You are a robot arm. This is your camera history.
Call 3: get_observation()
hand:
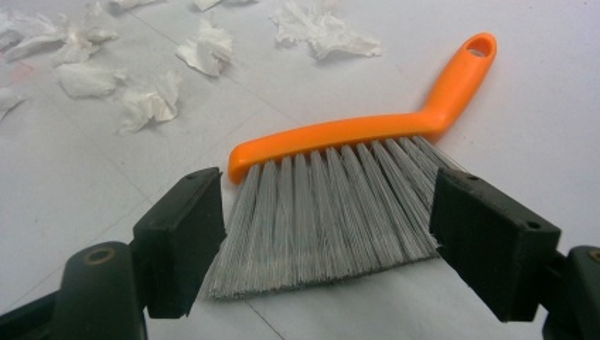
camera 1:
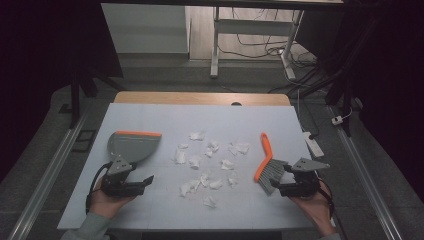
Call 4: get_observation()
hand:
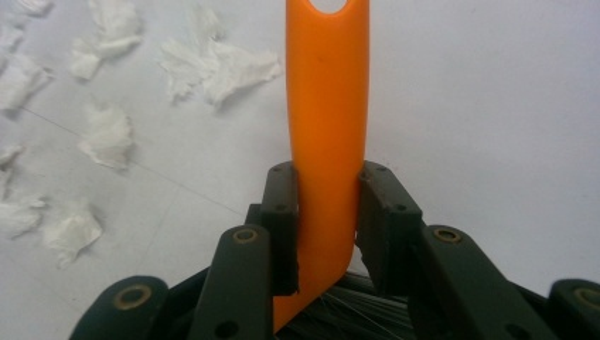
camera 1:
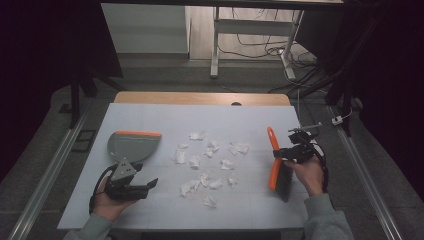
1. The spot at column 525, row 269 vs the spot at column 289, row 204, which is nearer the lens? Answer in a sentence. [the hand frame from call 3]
Between the spot at column 525, row 269 and the spot at column 289, row 204, the one that comes first in depth is the spot at column 525, row 269.
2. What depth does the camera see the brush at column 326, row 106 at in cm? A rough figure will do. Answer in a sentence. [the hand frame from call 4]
The camera sees the brush at column 326, row 106 at a depth of 9 centimetres.
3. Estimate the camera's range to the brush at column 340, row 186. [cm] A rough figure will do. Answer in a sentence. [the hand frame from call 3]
From where the picture was taken, the brush at column 340, row 186 is about 15 centimetres away.
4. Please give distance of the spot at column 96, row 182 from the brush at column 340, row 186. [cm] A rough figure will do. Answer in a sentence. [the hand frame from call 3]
The spot at column 96, row 182 and the brush at column 340, row 186 sit about 13 centimetres from each other.
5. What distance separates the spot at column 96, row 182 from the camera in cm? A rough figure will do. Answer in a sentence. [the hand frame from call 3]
As far as I can tell, the spot at column 96, row 182 is 17 centimetres from the camera.
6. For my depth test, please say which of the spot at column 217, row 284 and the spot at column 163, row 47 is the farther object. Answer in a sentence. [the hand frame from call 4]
Of the spot at column 217, row 284 and the spot at column 163, row 47, the one farther from the camera is the spot at column 163, row 47.
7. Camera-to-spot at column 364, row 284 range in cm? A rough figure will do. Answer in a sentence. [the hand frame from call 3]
The spot at column 364, row 284 lies at roughly 14 centimetres from the camera.
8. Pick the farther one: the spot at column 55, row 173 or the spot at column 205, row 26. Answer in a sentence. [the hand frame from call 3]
Between the spot at column 55, row 173 and the spot at column 205, row 26, the more distant from the lens is the spot at column 205, row 26.
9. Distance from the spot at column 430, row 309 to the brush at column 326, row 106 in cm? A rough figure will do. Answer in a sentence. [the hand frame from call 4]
A string stretched from the brush at column 326, row 106 to the spot at column 430, row 309 would measure 6 centimetres.
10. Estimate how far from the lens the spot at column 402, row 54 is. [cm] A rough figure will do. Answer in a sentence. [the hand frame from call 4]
Looking through the camera, the spot at column 402, row 54 is about 18 centimetres away.
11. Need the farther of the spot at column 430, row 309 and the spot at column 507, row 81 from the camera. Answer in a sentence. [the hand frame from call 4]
Of the spot at column 430, row 309 and the spot at column 507, row 81, the more remote from the camera is the spot at column 507, row 81.
